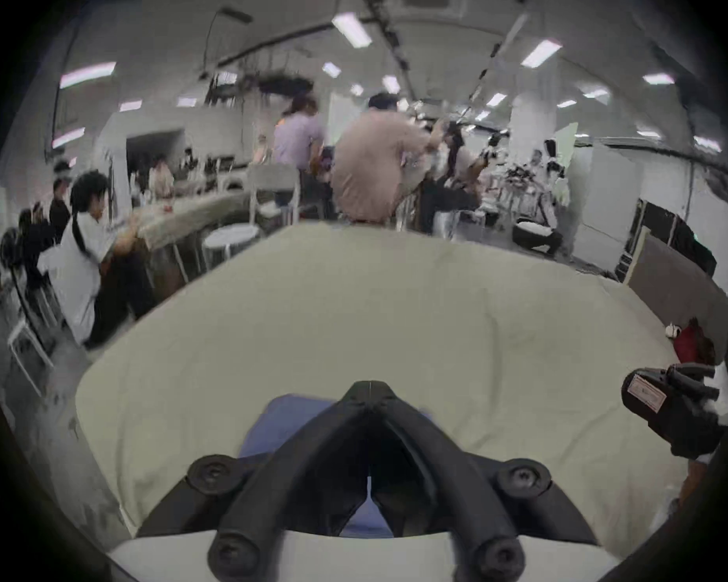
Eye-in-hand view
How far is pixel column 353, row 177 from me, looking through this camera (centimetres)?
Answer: 115.2 cm
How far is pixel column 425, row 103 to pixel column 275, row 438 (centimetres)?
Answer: 885.0 cm
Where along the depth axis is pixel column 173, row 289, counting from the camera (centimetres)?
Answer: 116.6 cm
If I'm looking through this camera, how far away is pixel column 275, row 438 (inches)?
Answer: 7.8 in
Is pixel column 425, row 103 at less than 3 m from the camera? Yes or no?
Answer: no
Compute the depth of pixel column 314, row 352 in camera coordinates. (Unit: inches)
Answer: 14.5 in
